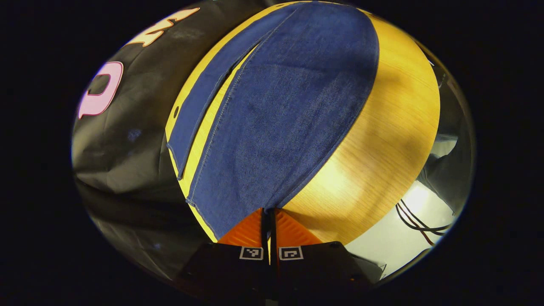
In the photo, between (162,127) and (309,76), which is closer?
(309,76)

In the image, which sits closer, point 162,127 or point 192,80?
point 192,80

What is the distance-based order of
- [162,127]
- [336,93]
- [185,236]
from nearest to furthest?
[336,93]
[185,236]
[162,127]

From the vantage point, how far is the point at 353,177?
9.2cm

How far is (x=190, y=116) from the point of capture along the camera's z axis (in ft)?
0.933

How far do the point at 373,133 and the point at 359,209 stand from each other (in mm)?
69

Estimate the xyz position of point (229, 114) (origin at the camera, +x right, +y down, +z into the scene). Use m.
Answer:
(-0.063, -0.069, 0.182)

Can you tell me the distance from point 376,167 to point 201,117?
0.298 meters

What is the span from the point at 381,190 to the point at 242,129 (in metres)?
0.163

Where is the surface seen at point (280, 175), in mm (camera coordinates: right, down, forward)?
(8, 21, 129)

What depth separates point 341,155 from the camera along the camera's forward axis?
98 millimetres

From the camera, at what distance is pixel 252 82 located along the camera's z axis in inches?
6.28

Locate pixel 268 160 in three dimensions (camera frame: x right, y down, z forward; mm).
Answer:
(-4, 5, 138)

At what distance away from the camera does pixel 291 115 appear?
12.6 centimetres

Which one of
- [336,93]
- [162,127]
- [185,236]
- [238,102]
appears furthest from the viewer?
[162,127]

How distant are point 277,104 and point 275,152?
58mm

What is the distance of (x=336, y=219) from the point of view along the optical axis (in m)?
0.095

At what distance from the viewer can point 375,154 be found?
0.270ft

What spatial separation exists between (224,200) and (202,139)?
13.7cm

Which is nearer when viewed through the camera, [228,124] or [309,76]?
[309,76]

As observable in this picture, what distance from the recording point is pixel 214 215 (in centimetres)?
19.1

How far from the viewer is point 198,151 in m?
0.239

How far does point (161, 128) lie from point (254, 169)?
24.77 inches
